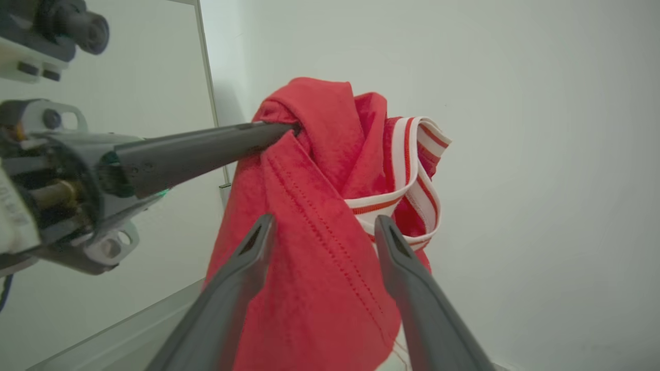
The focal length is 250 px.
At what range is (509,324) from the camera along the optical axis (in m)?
0.53

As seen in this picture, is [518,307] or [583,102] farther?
[518,307]

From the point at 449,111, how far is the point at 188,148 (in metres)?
0.49

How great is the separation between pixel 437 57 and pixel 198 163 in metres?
0.50

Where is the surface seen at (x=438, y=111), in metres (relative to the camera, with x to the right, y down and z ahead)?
(0.222, -0.183, 0.484)

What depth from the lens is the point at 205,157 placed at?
4.27 inches

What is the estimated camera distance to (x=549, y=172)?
0.39 m

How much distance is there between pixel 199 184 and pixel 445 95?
69.1 cm

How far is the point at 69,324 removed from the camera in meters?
0.56

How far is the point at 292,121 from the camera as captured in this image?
13.0 cm

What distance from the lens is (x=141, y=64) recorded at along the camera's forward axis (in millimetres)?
616

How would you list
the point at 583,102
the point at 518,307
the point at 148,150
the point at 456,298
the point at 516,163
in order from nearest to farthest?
the point at 148,150, the point at 583,102, the point at 516,163, the point at 518,307, the point at 456,298

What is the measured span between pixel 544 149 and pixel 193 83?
84.7cm

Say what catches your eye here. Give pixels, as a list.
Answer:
- clothing (319, 206)

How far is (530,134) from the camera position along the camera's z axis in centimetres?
39.4

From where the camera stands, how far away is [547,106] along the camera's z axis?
1.207 ft

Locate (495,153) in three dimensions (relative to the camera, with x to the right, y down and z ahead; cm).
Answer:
(30.7, -9.1, 44.0)

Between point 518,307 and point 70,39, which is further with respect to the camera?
point 518,307
